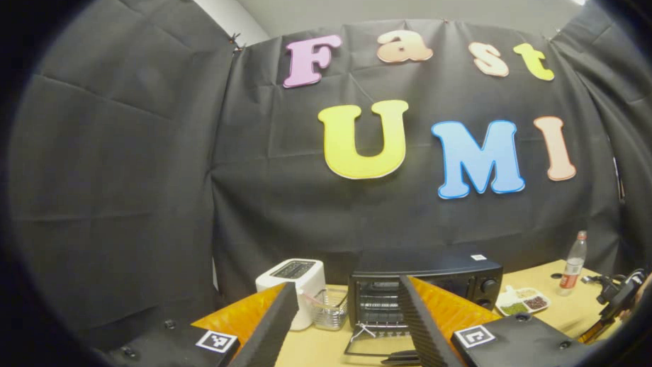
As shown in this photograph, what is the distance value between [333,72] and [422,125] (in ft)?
1.679

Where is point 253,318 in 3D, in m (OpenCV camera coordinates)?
(-0.039, 0.079, 0.093)

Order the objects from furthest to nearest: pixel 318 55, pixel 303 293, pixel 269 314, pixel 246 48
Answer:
pixel 246 48, pixel 318 55, pixel 303 293, pixel 269 314

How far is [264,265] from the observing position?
893 mm

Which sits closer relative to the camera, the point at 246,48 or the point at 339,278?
the point at 339,278

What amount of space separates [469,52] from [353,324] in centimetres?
132.4

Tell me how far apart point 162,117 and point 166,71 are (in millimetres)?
270

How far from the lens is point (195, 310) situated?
66.6 centimetres

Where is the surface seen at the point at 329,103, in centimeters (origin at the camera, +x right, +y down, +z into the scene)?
(1.3, -38.6, 91.3)

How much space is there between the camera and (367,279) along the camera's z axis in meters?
0.460

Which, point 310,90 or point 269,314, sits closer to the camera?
point 269,314

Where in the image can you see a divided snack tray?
[523, 301]

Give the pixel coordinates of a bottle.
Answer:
(573, 265)

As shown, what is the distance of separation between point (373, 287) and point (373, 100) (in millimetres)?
794

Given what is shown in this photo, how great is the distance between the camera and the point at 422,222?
73.5 centimetres

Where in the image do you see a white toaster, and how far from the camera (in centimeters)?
(313, 278), 56.3 centimeters

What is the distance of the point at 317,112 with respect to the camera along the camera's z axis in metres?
0.916

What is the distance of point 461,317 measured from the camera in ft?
0.250

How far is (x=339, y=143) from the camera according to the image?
0.852 m

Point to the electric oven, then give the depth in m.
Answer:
(444, 267), 0.437 m

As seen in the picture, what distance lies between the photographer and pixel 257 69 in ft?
3.535
